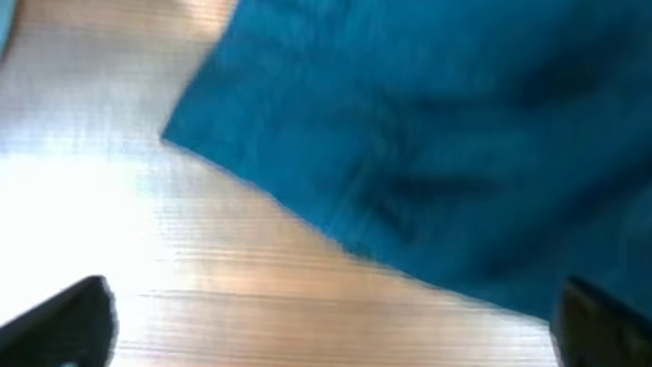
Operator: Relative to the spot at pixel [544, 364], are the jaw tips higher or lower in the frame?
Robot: Higher
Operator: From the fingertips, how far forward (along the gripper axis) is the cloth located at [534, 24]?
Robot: Approx. 208 millimeters
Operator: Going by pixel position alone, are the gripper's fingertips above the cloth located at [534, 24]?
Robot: No
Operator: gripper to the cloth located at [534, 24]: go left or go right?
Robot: Right
